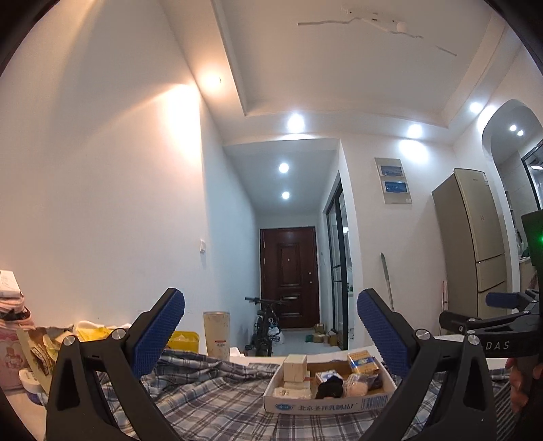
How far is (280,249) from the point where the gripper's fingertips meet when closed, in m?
4.287

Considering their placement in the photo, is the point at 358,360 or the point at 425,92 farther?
the point at 425,92

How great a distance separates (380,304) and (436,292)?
205.6 centimetres

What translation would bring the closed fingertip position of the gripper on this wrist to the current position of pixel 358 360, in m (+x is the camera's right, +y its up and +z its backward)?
(0.195, -0.259, -0.237)

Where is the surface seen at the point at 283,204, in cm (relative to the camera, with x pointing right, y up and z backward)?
(22.9, 46.0, -385.1)

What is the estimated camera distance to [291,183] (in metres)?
3.065

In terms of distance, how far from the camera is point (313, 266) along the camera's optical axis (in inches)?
166.76

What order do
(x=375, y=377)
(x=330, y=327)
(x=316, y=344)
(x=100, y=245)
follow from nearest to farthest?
(x=375, y=377)
(x=100, y=245)
(x=316, y=344)
(x=330, y=327)

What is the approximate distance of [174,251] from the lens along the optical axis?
111.8 cm

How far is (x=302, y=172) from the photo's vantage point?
9.024ft

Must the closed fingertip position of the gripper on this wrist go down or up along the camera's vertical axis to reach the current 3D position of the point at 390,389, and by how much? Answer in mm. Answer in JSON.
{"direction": "down", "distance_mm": 257}

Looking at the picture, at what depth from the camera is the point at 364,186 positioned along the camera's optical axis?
5.805 feet

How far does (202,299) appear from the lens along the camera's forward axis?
1.433 metres

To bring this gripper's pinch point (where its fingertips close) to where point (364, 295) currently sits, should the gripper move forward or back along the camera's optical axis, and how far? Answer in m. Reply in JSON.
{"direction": "back", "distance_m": 0.028}

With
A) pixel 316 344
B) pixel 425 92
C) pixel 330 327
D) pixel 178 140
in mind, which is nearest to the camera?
pixel 178 140

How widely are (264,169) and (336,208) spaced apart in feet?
3.723

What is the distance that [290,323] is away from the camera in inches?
154.39

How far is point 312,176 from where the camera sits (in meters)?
2.836

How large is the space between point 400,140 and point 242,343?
10.217 ft

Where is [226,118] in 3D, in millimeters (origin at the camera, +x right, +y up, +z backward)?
(-423, 1051, -1768)

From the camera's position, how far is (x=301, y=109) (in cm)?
169.7

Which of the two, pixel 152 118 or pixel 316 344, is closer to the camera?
pixel 152 118

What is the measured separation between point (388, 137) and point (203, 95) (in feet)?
6.355

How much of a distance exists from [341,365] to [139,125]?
3.946ft

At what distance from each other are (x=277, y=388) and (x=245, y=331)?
2.588m

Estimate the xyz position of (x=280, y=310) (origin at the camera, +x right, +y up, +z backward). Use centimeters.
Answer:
(18.2, -165.5, -402.6)

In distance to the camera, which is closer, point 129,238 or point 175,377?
point 175,377
